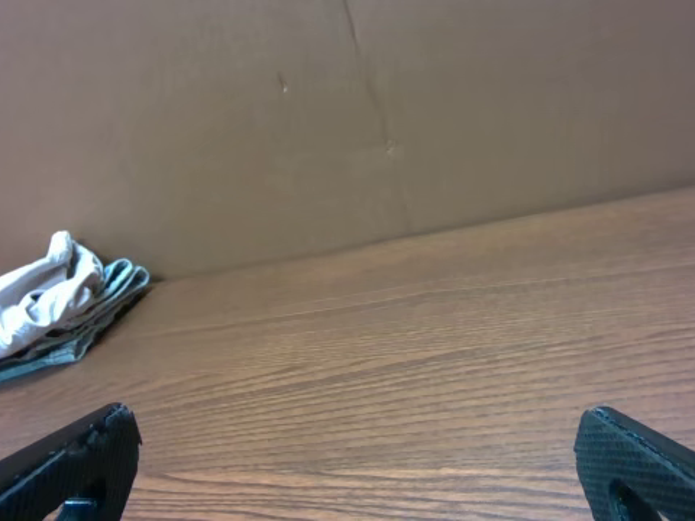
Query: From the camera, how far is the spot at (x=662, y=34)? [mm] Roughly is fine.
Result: 468 millimetres.
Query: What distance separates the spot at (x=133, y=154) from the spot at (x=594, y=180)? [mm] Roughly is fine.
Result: 610 millimetres.
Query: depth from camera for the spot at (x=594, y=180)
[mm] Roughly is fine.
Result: 561 millimetres.
